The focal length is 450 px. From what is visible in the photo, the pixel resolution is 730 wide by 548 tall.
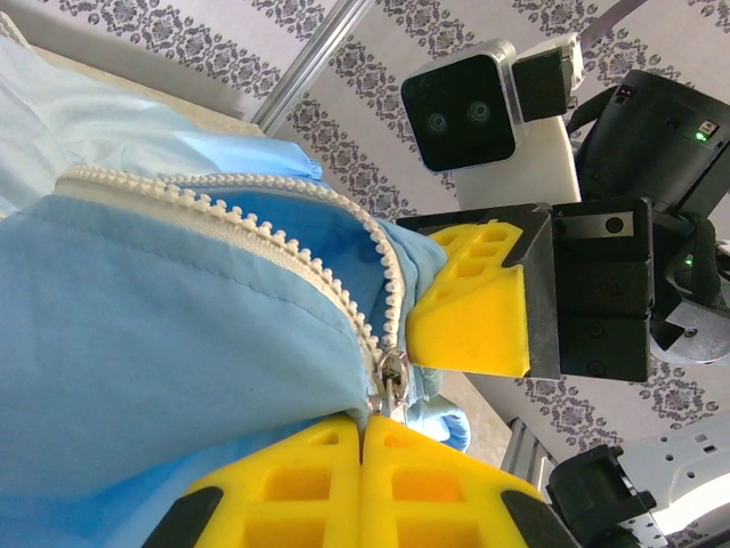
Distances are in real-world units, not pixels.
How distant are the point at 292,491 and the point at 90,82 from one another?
1.737 feet

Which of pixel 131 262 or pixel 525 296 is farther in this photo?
pixel 525 296

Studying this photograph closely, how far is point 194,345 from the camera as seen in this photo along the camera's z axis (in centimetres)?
9.4

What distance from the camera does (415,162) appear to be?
30.90 inches

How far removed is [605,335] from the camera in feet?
0.55

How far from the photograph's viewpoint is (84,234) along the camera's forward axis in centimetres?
9.7

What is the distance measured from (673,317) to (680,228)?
0.05m

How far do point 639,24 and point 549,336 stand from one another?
69.6 cm

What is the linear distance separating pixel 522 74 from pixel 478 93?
0.02 meters

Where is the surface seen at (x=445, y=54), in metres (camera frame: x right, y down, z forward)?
(0.148, -0.375, 0.748)

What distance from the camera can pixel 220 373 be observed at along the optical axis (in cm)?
9.3

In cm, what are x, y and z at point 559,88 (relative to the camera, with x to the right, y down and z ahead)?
(7.4, -6.9, 16.3)

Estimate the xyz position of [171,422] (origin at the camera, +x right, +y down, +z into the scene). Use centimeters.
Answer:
(-3.9, 3.0, 9.3)

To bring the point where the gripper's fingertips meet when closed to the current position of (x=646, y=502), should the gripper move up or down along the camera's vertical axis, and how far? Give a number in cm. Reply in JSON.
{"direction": "down", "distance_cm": 14.7}

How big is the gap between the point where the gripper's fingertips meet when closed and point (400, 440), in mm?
15

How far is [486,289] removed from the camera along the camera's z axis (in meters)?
0.13

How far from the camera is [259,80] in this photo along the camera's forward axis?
825 millimetres

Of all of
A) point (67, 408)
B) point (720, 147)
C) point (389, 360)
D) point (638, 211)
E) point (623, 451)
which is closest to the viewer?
point (67, 408)

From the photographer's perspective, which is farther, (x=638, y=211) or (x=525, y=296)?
(x=638, y=211)

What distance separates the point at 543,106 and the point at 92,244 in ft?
0.51

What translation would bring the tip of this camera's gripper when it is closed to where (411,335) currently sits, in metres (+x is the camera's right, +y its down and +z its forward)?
(0.014, -0.018, 0.033)

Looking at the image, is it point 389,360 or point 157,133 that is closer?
point 389,360

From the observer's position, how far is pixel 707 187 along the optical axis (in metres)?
0.23

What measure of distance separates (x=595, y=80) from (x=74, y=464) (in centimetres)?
77.4

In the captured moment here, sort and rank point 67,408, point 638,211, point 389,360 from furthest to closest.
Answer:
point 638,211, point 389,360, point 67,408

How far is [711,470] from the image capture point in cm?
34.9

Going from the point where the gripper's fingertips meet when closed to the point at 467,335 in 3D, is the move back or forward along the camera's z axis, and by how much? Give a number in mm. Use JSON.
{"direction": "forward", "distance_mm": 34}
